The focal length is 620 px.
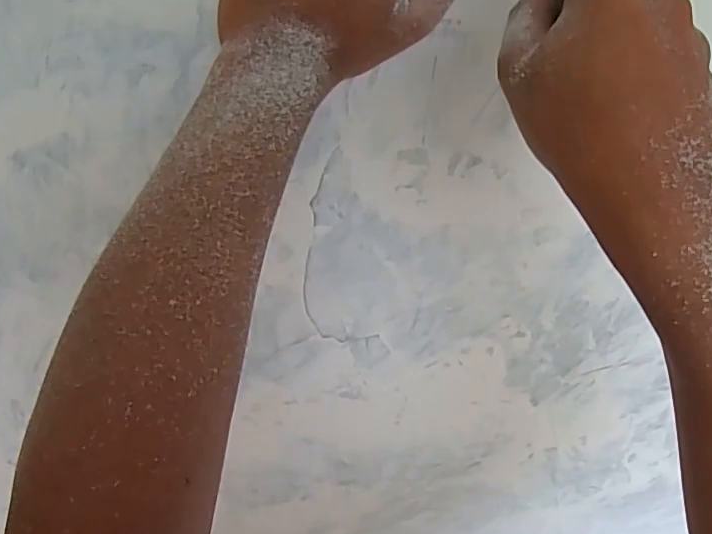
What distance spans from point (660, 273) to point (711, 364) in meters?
0.04

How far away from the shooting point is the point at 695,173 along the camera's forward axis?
0.17 meters

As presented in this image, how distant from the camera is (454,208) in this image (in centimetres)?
36.2

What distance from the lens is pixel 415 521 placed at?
0.50 meters

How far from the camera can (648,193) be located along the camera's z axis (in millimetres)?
171

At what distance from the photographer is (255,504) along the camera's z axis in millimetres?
467

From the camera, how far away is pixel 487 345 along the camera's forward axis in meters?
0.41

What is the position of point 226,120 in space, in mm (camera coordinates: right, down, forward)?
(-52, -59, 235)

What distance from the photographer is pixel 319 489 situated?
46.7 centimetres

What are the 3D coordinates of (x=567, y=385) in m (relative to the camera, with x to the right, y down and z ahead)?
(0.160, 0.089, 0.441)

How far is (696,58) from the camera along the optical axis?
0.610ft

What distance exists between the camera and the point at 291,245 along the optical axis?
35.9 centimetres

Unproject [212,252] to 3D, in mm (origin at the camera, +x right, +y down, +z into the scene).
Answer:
(-47, -6, 199)
